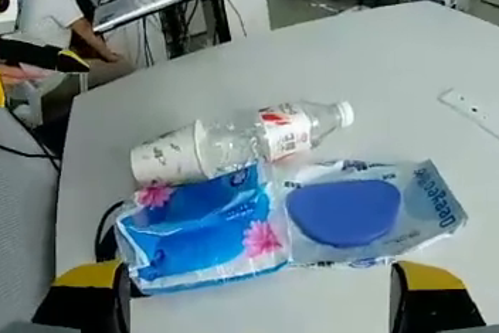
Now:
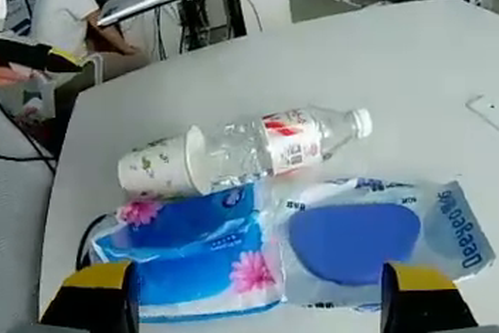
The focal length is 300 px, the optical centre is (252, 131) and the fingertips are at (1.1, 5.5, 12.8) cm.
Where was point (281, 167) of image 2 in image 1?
[277, 154]
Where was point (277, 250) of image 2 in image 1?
[282, 217]
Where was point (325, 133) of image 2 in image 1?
[314, 123]
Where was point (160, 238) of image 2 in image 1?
[177, 216]
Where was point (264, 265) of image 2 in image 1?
[271, 232]
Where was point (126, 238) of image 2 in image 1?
[146, 218]
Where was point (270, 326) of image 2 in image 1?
[278, 285]
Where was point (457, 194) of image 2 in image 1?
[430, 170]
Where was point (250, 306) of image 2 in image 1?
[261, 268]
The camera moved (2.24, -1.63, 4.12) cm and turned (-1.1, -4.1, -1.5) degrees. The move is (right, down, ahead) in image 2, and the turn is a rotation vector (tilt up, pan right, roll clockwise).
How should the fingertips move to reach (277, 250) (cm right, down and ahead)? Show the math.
Same point in image 1: (282, 217)
Lens distortion: too large to triangulate
Depth: about 19.5 cm
Right of the camera: about 1.7 cm
Down from the camera: about 8.3 cm
Offset = (right, down, depth) - fingertips = (1.7, 8.3, 19.5) - (1.1, 5.5, 12.8) = (0.6, 2.8, 6.7) cm
Is that point where the fingertips would close? no
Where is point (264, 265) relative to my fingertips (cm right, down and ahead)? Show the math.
Same point in image 1: (271, 232)
Lens distortion: too large to triangulate
Depth: about 19.5 cm
Right of the camera: about 0.8 cm
Down from the camera: about 9.4 cm
Offset = (right, down, depth) - fingertips = (0.8, 9.4, 19.5) - (1.1, 5.5, 12.8) = (-0.3, 3.9, 6.7) cm
Is that point where the fingertips would close? no
